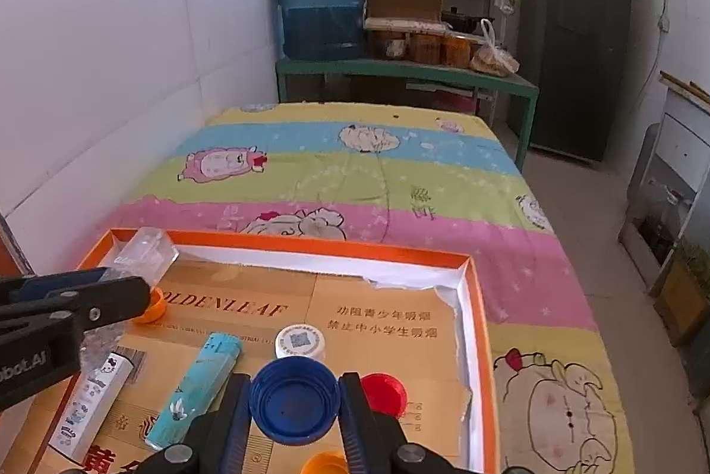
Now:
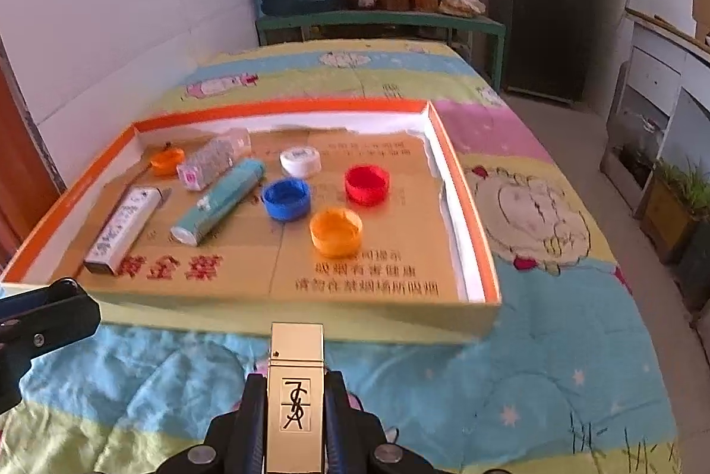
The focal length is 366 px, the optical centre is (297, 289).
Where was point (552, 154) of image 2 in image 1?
[571, 223]
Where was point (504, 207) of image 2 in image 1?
[532, 423]
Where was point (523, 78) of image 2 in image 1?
[547, 138]
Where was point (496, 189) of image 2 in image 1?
[528, 391]
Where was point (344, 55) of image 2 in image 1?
[369, 131]
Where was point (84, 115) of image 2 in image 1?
[63, 197]
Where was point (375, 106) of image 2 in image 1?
[402, 257]
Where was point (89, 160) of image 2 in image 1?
[69, 251]
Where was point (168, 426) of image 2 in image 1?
out of view
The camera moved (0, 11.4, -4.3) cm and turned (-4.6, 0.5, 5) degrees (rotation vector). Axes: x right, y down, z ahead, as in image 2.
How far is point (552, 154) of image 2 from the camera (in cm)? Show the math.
In image 1: (571, 223)
Lens distortion: too large to triangulate
Estimated depth ≈ 122.0 cm
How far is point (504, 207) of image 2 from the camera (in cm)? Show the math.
In image 1: (532, 423)
Lens distortion: too large to triangulate
Estimated depth ≈ 22.9 cm
